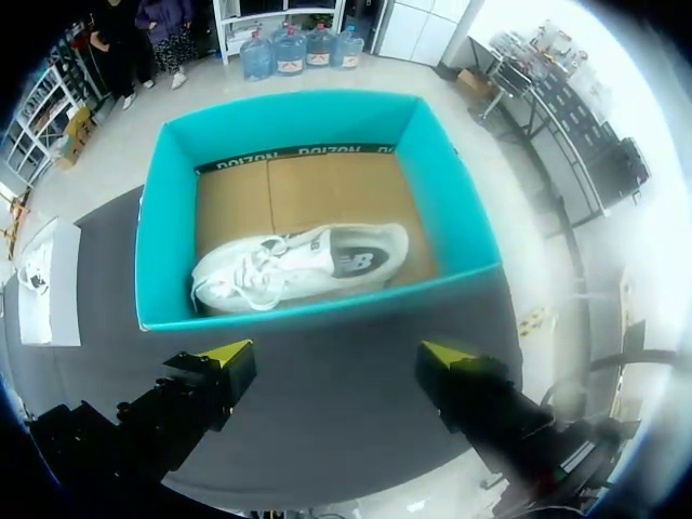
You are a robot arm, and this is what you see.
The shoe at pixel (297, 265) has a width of 7.0 cm.
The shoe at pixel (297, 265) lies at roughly 24.1 cm from the camera.
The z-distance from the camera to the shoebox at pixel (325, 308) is 18.7 cm.
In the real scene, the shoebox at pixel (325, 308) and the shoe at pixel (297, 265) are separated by 7.3 cm, point to point.
